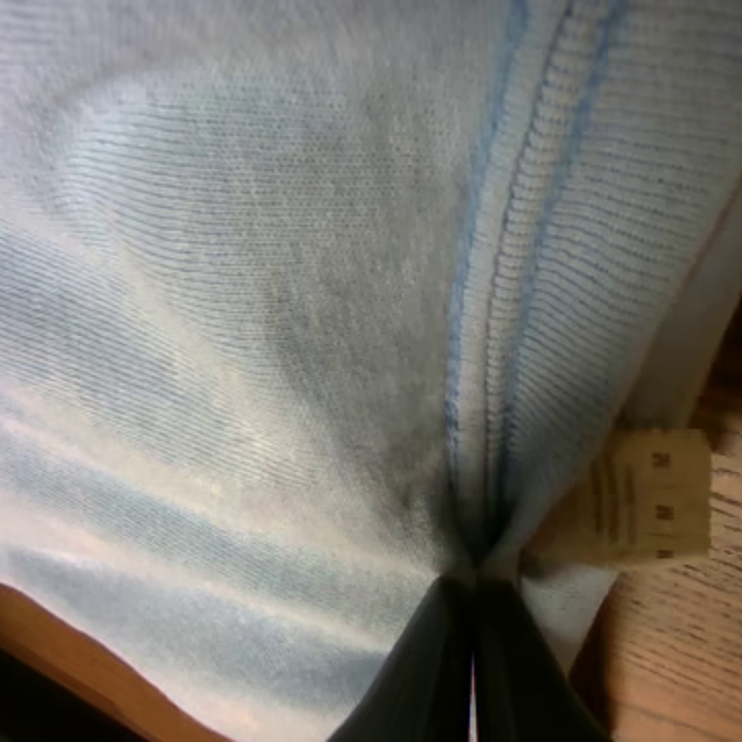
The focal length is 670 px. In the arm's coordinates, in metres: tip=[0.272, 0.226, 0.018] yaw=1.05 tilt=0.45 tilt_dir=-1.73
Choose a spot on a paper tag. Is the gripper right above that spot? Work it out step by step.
Paper tag: pixel (629, 522)
Where the gripper would land: (498, 560)
Gap right in the image ≈ 0.018 m
Gap up in the image ≈ 0.013 m
Image right, in the arm's axes = (cos(yaw), sin(yaw)) = (cos(1.05), sin(1.05)) = (0.498, 0.867)
Image up, in the arm's axes = (-sin(yaw), cos(yaw)) = (-0.867, 0.498)
Move = gap right * image right + gap up * image up = 0.018 * (0.498, 0.867) + 0.013 * (-0.867, 0.498) = (-0.002, 0.022) m
Target = tip + move = (0.272, 0.226) + (-0.002, 0.022) = (0.270, 0.248) m
Length of the move = sqrt((-0.002)^2 + 0.022^2) = 0.022 m
Lined up (within 0.02 m)? 0.022 >= 0.02, so no
